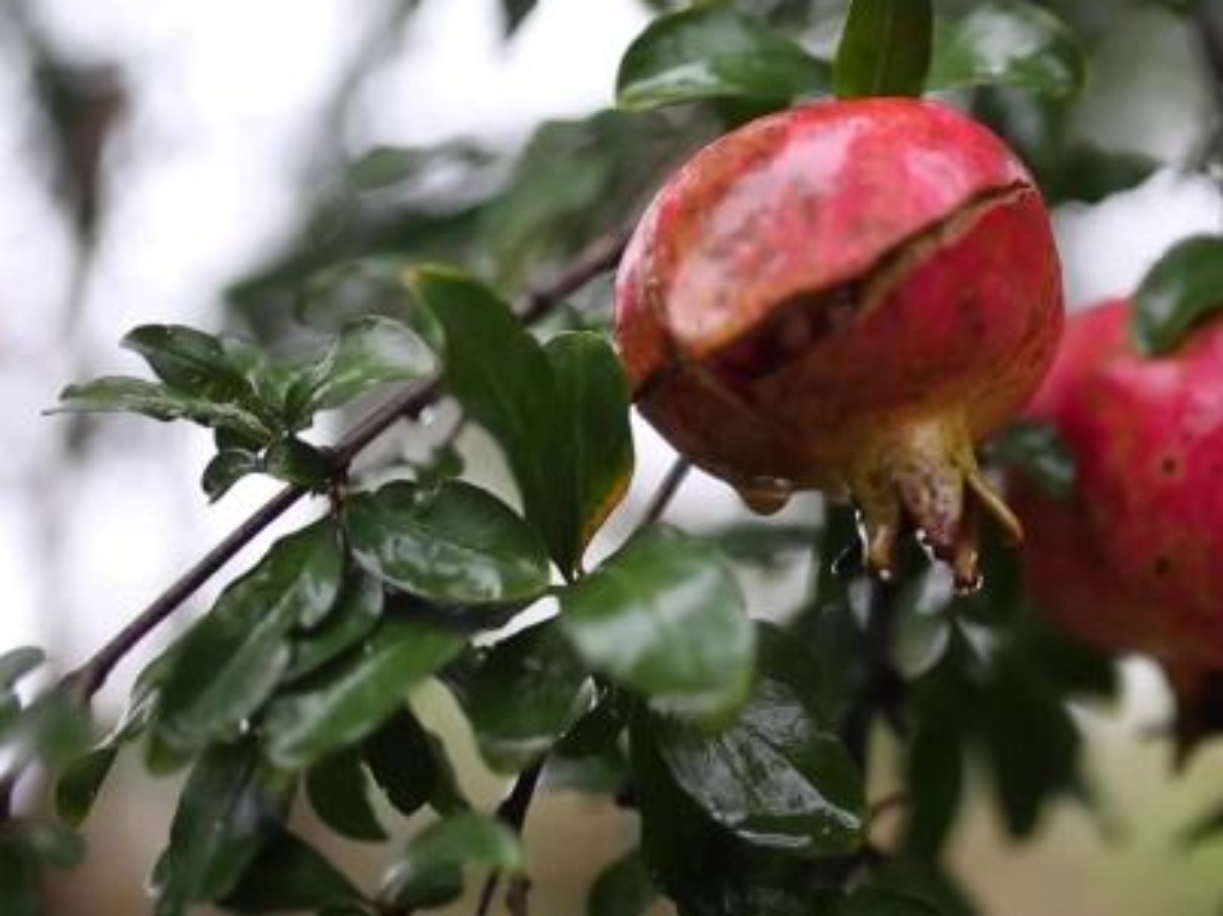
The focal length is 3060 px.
Where along the depth axis is the pomegranate calyx at pixel (927, 498), counting from the camera? Report lengths in meters. Answer in JSON. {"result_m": 0.488}
Guess how far the narrow pointed leaf at pixel (590, 429) is from the lens. Report lengths in meters. Answer in JSON. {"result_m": 0.484}
Tell me if the wet leaf at pixel (887, 22) is nearer to the camera than 0.3 m. Answer in JSON. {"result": false}
The narrow pointed leaf at pixel (590, 429) and the pomegranate calyx at pixel (927, 498): distance? Report lengths in meters. Answer in JSON. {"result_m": 0.055}
